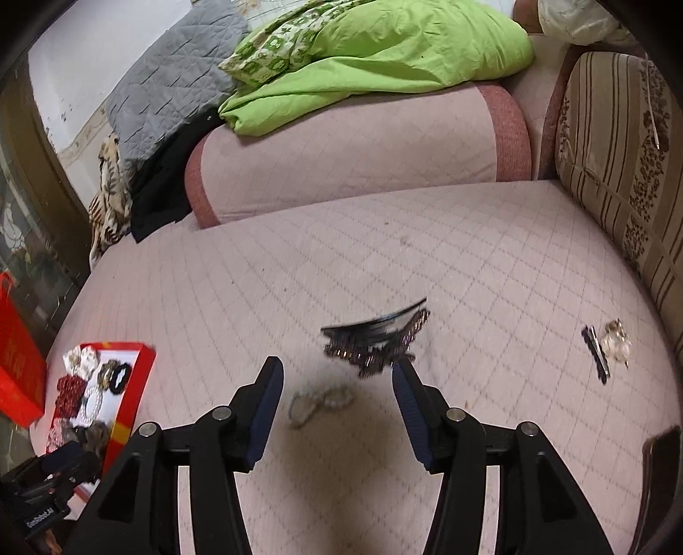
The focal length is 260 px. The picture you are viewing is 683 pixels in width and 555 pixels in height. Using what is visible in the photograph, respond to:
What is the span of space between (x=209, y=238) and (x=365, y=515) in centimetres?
55.4

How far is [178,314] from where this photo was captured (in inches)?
14.67

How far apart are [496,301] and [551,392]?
120 mm

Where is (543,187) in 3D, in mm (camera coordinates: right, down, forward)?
(417, -218, 377)

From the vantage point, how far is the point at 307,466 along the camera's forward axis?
197mm

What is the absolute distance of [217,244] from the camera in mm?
486

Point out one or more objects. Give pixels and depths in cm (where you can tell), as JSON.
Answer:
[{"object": "green blanket", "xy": [384, 64]}, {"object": "pink bolster", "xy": [350, 158], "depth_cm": 47.0}, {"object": "striped cushion", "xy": [619, 171]}, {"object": "pale green bracelet", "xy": [320, 404]}, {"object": "red bag", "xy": [17, 372]}, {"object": "clear ornament", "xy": [611, 346]}]

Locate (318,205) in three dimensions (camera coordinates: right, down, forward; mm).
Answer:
(-38, -173, 489)

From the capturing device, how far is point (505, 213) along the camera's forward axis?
0.346m

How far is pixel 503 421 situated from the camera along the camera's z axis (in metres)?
0.176

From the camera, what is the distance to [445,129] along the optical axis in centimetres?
40.9

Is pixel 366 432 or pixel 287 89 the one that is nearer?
pixel 366 432

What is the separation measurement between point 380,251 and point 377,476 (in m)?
0.273

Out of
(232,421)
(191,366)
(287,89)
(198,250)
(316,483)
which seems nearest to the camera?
(232,421)

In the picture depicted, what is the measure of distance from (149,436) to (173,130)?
81.2 cm

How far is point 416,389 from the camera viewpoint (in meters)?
0.090

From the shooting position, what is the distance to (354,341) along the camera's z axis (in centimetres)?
26.3

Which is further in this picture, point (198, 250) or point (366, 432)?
point (198, 250)
